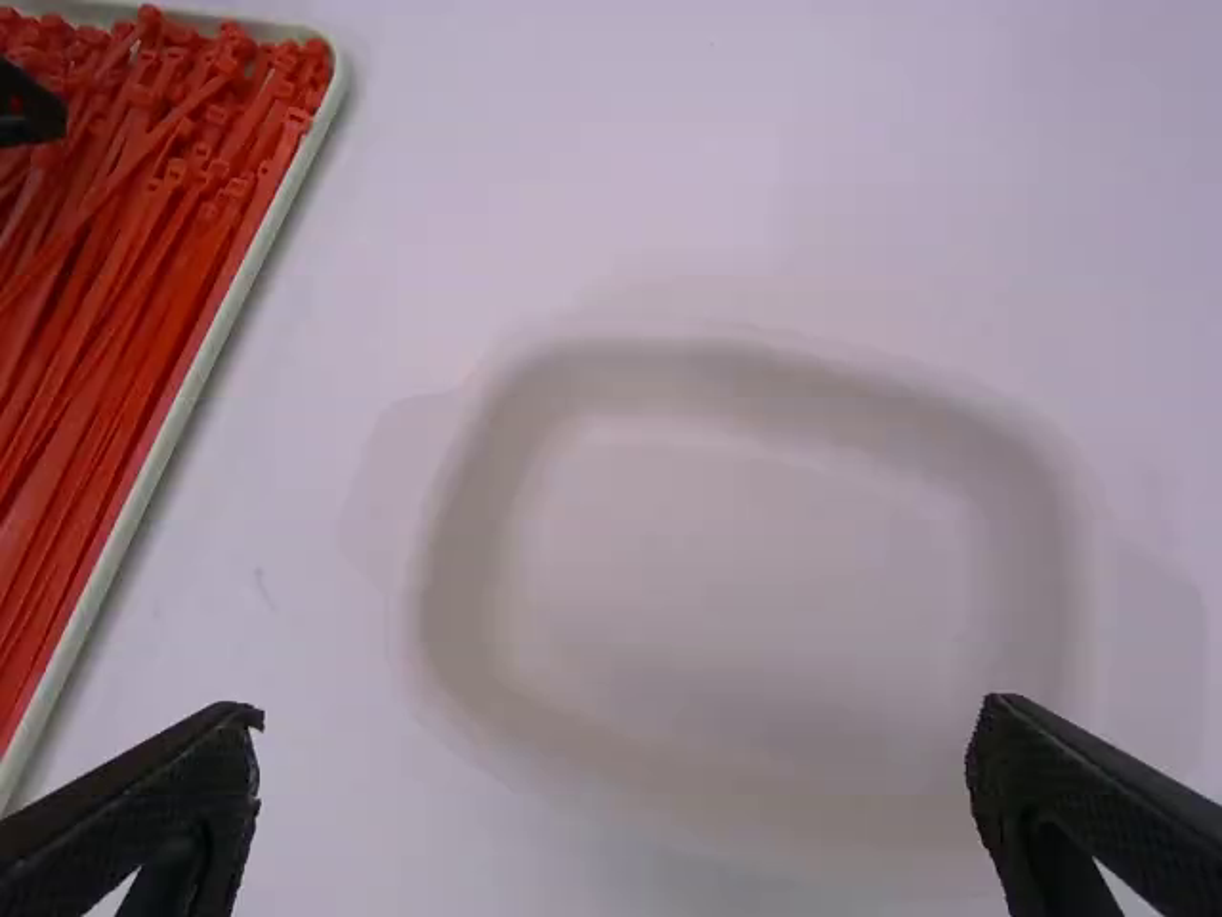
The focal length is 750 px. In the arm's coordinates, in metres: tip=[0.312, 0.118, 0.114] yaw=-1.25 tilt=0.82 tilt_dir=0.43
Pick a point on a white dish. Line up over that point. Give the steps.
White dish: at (739, 564)
Spot straight below the gripper: (679, 744)
Offset right in the picture ~ 0.023 m
Offset up in the picture ~ 0.056 m
Picture right, in the arm's axes = (cos(yaw), sin(yaw)) = (cos(-1.25), sin(-1.25)) = (0.315, -0.949)
Picture up, in the arm's axes = (-sin(yaw), cos(yaw)) = (0.949, 0.315)
Move = offset right * picture right + offset up * picture up = 0.023 * (0.315, -0.949) + 0.056 * (0.949, 0.315) = (0.060, -0.004) m
New position = tip + move = (0.312, 0.118) + (0.060, -0.004) = (0.372, 0.114) m
Distance to move = sqrt(0.060**2 + (-0.004)**2) = 0.060 m
Already lined up (within 0.02 m)? 0.060 >= 0.02, so no
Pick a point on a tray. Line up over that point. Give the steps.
Tray: at (188, 396)
Spot straight below the gripper: (679, 744)
Offset right in the picture ~ -0.184 m
Offset up in the picture ~ 0.128 m
Picture right, in the arm's axes = (cos(yaw), sin(yaw)) = (cos(-1.25), sin(-1.25)) = (0.315, -0.949)
Picture up, in the arm's axes = (-sin(yaw), cos(yaw)) = (0.949, 0.315)
Move = offset right * picture right + offset up * picture up = -0.184 * (0.315, -0.949) + 0.128 * (0.949, 0.315) = (0.064, 0.215) m
New position = tip + move = (0.312, 0.118) + (0.064, 0.215) = (0.376, 0.333) m
Distance to move = sqrt(0.064**2 + 0.215**2) = 0.224 m
Already lined up (within 0.02 m)? 0.224 >= 0.02, so no
